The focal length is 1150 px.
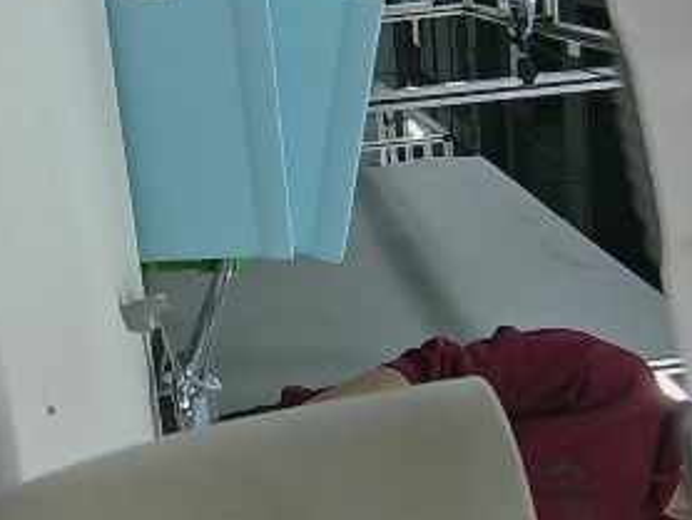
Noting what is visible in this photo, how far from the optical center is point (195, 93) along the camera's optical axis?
2.033 ft

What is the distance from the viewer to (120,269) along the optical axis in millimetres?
536

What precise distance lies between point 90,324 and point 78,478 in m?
0.203

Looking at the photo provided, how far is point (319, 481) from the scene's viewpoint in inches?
8.26

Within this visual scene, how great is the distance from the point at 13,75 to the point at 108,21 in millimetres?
292

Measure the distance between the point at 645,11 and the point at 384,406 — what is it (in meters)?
0.141

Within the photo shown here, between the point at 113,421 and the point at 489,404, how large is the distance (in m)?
0.259

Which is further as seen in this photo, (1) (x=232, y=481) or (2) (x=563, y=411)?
(2) (x=563, y=411)

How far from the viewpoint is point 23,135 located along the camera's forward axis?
1.068 ft

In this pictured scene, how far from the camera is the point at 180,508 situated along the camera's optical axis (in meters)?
0.211

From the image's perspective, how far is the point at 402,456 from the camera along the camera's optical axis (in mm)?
212

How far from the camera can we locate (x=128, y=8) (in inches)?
23.68

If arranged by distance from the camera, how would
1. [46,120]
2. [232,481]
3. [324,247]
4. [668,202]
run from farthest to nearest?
1. [324,247]
2. [46,120]
3. [232,481]
4. [668,202]

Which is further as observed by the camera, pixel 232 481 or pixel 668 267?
pixel 232 481

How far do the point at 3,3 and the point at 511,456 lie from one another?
0.638 ft

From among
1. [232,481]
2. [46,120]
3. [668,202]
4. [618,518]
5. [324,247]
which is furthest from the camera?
[618,518]

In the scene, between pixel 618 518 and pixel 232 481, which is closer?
pixel 232 481

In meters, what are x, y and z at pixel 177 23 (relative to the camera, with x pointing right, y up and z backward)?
(-0.090, 0.127, -0.607)

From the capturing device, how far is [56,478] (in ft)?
0.758

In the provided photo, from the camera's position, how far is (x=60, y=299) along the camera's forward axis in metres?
0.361

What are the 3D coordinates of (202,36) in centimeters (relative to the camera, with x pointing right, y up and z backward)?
(-7.7, 12.1, -61.1)

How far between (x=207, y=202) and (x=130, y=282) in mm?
79

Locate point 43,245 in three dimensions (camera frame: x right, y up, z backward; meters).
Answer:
(-0.091, 0.004, -0.340)
